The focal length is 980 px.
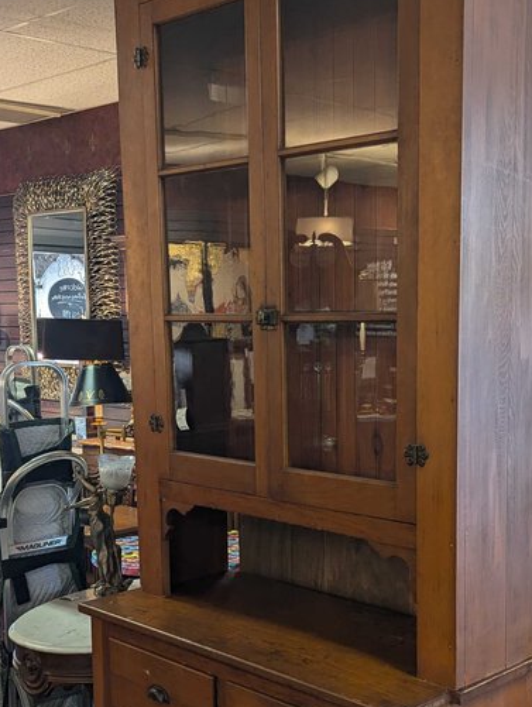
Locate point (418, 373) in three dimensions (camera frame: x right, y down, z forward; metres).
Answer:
(0.27, 0.04, 1.74)

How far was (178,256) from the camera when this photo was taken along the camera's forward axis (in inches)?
88.6

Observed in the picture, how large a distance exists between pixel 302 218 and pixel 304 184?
0.06 metres

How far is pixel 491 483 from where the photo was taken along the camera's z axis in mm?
1765

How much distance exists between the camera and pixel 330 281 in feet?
6.33

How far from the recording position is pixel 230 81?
6.85 feet

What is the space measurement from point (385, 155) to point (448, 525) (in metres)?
0.67

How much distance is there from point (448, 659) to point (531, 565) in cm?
28

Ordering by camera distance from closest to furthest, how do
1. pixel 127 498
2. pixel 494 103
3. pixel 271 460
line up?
1. pixel 494 103
2. pixel 271 460
3. pixel 127 498

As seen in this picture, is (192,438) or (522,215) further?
(192,438)

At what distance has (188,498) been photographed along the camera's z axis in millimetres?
2285

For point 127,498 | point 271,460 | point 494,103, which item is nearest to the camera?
point 494,103

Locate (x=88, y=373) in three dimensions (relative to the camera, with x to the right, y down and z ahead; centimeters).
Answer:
(-97, 11, 542)

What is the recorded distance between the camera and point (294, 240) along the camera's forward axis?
1.98 meters

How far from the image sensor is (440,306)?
1693 millimetres

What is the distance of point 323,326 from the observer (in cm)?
194

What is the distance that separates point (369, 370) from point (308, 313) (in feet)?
0.57

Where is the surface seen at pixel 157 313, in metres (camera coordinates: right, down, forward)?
(-0.25, -0.09, 2.29)

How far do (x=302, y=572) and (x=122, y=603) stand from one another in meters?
0.45

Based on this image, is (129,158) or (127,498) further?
(127,498)

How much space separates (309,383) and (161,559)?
0.69 m

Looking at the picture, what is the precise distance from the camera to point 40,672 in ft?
9.34

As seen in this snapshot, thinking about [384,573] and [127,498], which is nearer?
[384,573]
